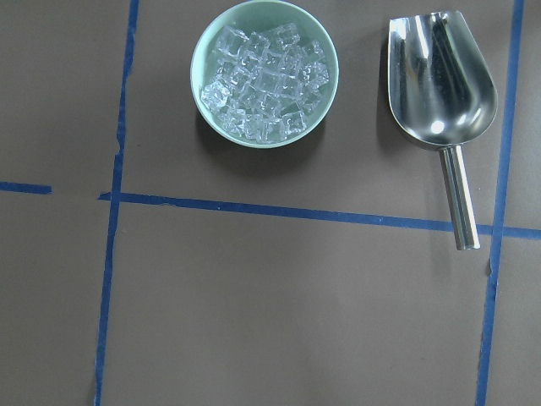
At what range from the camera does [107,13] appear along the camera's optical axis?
423 mm

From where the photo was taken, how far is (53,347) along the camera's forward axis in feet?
1.396

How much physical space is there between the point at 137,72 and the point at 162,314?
0.858 ft

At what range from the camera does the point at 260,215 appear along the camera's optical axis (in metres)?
0.413

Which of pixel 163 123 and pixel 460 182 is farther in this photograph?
pixel 163 123

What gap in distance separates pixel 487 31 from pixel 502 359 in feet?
1.104

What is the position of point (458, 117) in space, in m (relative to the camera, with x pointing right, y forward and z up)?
(0.180, 0.375, 0.080)

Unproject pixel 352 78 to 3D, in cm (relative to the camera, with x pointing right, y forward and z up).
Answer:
(8.4, 40.9, 12.9)

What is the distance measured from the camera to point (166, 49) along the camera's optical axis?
1.376 ft

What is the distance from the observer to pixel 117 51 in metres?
0.422

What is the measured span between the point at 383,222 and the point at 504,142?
147mm

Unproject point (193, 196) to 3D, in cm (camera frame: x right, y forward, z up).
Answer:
(-8.4, 41.8, 0.5)

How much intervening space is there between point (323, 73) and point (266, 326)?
0.262 metres

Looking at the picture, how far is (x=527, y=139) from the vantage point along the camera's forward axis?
0.398 metres

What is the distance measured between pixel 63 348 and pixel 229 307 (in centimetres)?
18.8

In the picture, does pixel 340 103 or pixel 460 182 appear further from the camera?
pixel 340 103

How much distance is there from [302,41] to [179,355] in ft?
1.136

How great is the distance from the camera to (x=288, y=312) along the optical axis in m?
0.411

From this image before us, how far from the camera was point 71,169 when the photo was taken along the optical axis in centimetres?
42.5

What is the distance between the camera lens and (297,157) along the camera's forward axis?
0.412 metres
